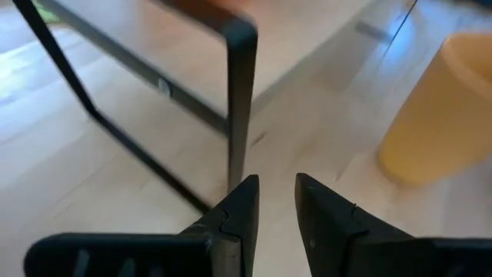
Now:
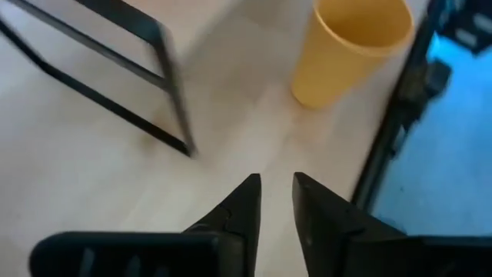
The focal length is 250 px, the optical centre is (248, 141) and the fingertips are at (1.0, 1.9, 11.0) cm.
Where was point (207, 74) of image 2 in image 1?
[279, 137]
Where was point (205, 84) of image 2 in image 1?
[277, 148]
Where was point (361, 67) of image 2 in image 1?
out of view
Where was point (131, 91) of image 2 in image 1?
[189, 153]
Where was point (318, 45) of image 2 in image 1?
[436, 91]
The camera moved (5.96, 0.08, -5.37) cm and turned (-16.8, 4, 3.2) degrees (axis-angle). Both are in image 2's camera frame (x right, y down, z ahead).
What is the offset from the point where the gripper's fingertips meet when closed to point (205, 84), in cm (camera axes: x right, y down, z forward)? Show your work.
Same point in image 1: (277, 148)
Lens distortion: small
With the camera's turn undone = (277, 148) rotated by (16.8, -4, -3.2) degrees = (258, 72)
Parallax in x = 258 - 205 = 53 px
Pixels from centre = 258 - 248 = 10 px
Depth = (focal length · move right - pixels from centre · move ahead) / parallax = (250 · 5.96 - 10 · (-5.37)) / 53 = (1490 - (-53.7)) / 53 = 1543.7 / 53 = 29.1 cm
Right of the camera = (x - centre x) · depth / focal length = (205 - 248) · 29.1 / 250 = -5.0 cm
Down from the camera = (y - centre y) · depth / focal length = (84 - 141) · 29.1 / 250 = -6.6 cm
From the fingertips = (right, down, depth) - fingertips = (-5.0, -6.6, 29.1) - (1.0, 1.9, 11.0) = (-6.0, -8.5, 18.1) cm
Between the fingers? no
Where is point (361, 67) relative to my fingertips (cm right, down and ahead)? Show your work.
Same point in image 1: out of view, so can't triangulate
Depth by eye ≈ 20.6 cm
Right of the camera = (x - centre x) · depth / focal length = (361 - 248) · 20.6 / 250 = 9.3 cm
Down from the camera = (y - centre y) · depth / focal length = (67 - 141) · 20.6 / 250 = -6.1 cm
From the fingertips = (right, down, depth) - fingertips = (9.3, -6.1, 20.6) - (1.0, 1.9, 11.0) = (8.3, -8.0, 9.6) cm
Between the fingers? no
